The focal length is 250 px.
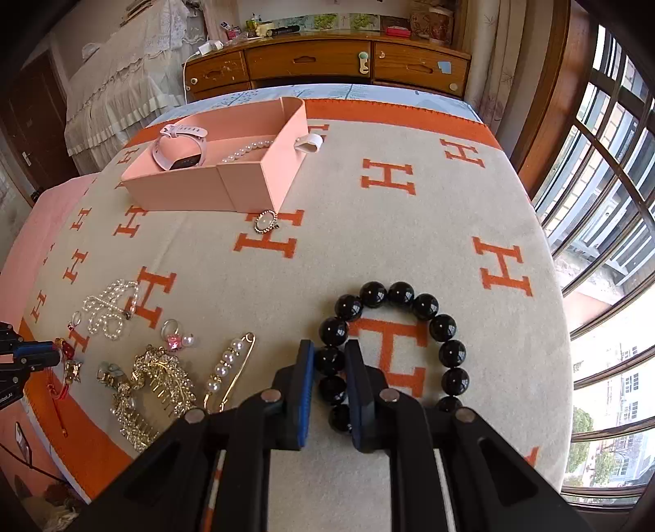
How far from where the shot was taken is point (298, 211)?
0.185 meters

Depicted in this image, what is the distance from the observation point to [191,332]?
14.2cm

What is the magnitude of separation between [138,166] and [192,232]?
0.125 m

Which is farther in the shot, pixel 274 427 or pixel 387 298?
pixel 387 298

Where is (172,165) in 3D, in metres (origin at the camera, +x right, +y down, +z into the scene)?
(-0.186, -0.138, 0.232)

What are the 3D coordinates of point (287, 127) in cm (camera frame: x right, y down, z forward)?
(-3.2, -12.1, 16.8)

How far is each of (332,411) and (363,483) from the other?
1.77 inches

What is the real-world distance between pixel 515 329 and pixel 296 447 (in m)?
0.149

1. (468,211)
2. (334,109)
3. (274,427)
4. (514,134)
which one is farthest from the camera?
(514,134)

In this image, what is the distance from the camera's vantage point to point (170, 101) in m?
0.803

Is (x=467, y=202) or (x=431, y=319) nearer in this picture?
(x=431, y=319)

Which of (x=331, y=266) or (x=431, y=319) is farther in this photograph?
(x=331, y=266)

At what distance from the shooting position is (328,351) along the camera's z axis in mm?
124

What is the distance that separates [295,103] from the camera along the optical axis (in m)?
0.205

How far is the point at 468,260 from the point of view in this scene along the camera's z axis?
0.512ft

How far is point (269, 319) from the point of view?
144mm

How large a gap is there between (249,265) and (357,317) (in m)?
0.080

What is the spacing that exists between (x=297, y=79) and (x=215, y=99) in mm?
577

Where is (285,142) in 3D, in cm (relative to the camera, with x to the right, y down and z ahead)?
(-3.3, -10.8, 17.1)

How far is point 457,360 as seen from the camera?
114 millimetres

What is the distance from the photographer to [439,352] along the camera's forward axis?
12.2 cm

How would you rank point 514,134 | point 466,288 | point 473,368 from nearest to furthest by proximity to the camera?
point 473,368 < point 466,288 < point 514,134
